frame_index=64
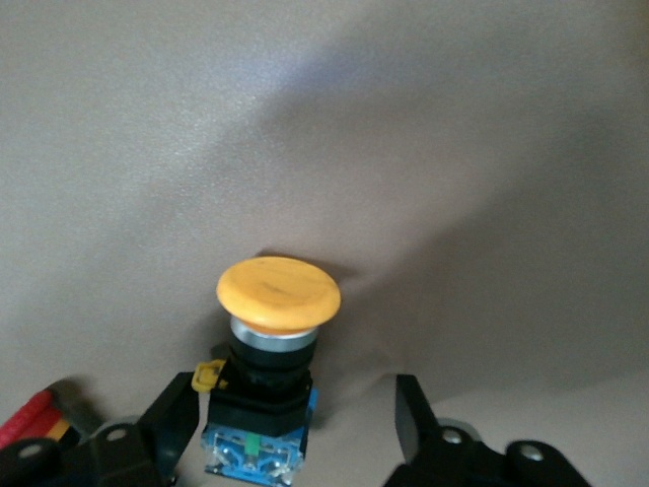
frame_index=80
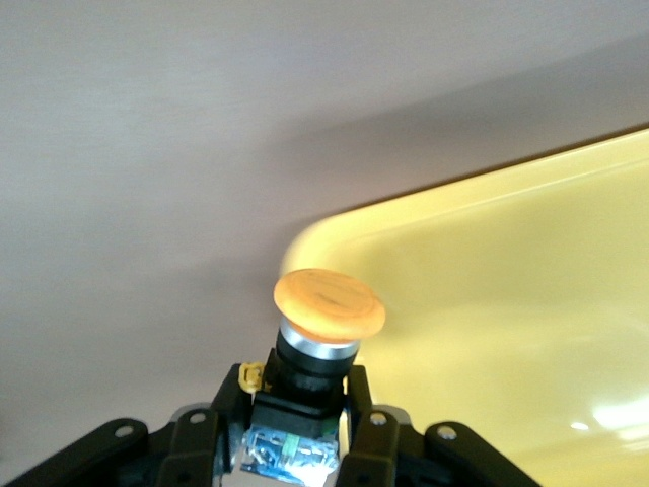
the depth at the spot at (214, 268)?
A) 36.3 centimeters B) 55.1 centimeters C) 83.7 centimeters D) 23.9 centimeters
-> D
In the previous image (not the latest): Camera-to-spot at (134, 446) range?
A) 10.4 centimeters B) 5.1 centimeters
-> A
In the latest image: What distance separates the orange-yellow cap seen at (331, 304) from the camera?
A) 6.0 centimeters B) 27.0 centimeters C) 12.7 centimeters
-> C
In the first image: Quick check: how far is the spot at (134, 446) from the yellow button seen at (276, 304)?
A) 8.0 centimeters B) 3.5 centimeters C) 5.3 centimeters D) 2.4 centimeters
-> C
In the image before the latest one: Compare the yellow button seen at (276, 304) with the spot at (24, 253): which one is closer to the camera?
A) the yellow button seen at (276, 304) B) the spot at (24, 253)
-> A
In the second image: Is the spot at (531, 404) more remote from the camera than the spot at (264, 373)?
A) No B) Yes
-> B
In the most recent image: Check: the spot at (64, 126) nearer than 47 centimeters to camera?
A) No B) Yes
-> B
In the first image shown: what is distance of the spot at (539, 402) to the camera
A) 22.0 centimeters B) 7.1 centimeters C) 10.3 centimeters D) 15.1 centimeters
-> D
